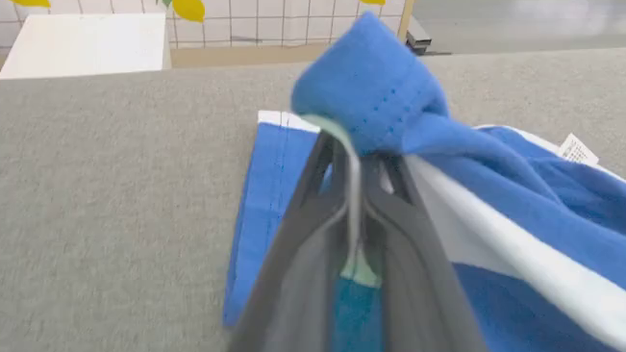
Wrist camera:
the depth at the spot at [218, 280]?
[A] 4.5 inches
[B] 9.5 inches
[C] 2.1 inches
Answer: B
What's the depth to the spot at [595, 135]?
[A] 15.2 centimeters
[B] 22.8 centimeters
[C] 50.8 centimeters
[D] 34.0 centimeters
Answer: D
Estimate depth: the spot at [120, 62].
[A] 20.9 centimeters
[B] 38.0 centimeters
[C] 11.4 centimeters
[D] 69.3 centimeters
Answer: D
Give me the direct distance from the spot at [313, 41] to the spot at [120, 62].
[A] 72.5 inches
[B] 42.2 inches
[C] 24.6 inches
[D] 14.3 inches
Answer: D
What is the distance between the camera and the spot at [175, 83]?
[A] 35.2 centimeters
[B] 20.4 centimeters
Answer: A
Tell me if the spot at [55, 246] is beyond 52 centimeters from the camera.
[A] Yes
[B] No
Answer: B
